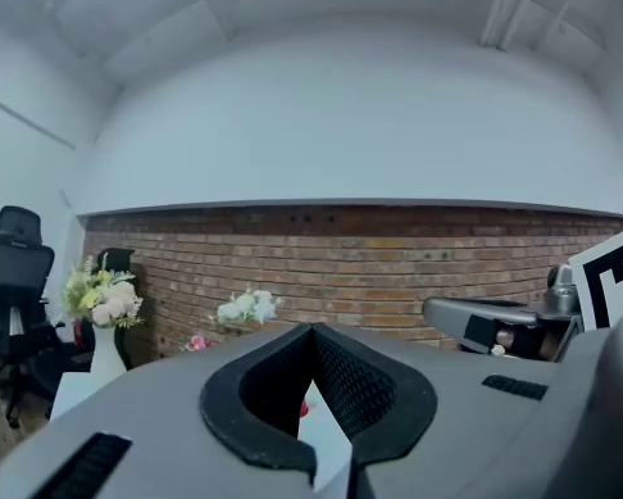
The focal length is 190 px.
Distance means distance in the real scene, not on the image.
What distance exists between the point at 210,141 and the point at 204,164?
0.509ft

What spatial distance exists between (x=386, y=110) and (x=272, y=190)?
2.257ft

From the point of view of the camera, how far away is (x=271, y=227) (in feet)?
3.174

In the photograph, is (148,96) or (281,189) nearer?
(281,189)

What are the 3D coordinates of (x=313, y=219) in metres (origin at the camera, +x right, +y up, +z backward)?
(0.010, 0.143, -0.935)

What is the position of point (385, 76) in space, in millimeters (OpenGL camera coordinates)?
(418, 949, -796)

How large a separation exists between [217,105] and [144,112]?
0.965 metres

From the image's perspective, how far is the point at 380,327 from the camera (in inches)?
32.56

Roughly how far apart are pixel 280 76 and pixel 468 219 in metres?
1.347

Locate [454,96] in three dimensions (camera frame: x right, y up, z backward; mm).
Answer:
(781, 798, -716)

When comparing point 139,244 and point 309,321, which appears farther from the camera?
point 139,244

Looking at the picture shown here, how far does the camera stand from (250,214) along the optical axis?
0.996 m

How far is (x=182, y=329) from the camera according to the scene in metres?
0.994

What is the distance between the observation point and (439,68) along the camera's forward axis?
0.736m

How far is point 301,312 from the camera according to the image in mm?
893

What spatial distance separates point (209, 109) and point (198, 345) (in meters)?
1.324

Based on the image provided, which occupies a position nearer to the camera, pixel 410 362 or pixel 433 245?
pixel 410 362

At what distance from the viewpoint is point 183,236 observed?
1.062m

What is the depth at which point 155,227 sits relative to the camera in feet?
3.670

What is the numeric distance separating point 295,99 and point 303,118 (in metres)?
0.162

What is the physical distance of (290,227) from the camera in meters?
0.951

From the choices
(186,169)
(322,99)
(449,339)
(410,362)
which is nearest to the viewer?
(410,362)

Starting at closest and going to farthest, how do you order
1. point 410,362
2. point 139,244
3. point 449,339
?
point 410,362
point 449,339
point 139,244
